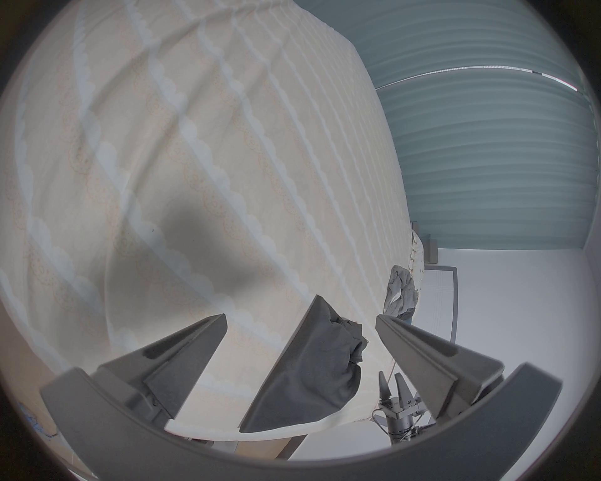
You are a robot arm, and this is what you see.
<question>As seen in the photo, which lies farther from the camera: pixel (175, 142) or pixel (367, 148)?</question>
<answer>pixel (367, 148)</answer>
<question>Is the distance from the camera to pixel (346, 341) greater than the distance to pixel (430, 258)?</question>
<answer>No.</answer>
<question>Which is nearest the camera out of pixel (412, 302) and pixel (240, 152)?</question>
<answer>pixel (240, 152)</answer>
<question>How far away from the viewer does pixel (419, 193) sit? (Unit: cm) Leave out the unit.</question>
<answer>128.4</answer>
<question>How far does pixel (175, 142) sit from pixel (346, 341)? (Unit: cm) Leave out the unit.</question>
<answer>38.4</answer>
